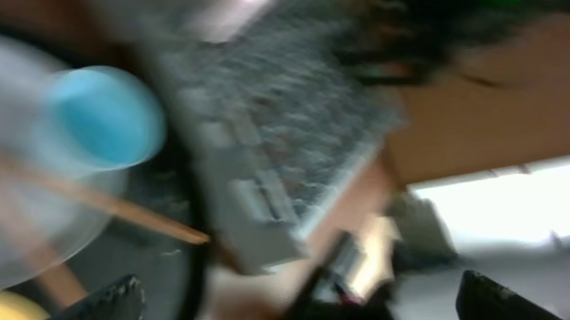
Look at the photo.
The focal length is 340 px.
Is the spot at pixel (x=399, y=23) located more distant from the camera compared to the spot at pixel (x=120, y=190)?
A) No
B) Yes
A) No

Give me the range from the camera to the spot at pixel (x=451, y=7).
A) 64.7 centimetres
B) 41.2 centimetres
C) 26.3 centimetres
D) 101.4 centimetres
C) 26.3 centimetres

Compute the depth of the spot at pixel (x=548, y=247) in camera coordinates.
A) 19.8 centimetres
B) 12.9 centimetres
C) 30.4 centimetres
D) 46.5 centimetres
C) 30.4 centimetres

